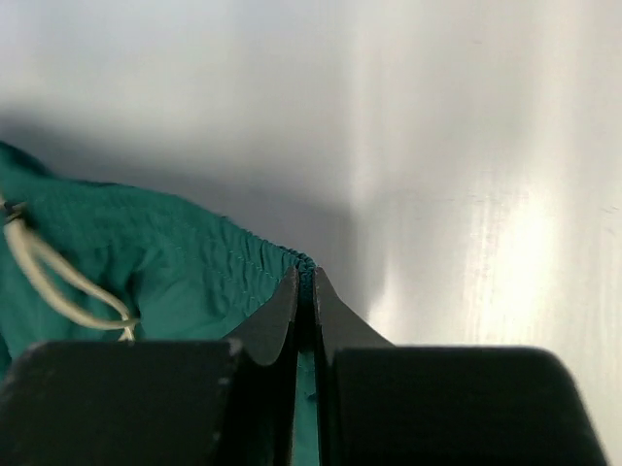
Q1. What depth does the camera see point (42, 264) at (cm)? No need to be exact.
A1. ~23 cm

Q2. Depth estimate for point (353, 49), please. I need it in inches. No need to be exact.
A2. ~9 in

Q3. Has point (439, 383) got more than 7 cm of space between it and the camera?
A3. no

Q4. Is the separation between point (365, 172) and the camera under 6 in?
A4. no

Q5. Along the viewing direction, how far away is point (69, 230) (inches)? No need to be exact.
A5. ~9 in

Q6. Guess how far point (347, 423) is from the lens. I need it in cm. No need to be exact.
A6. ~3 cm

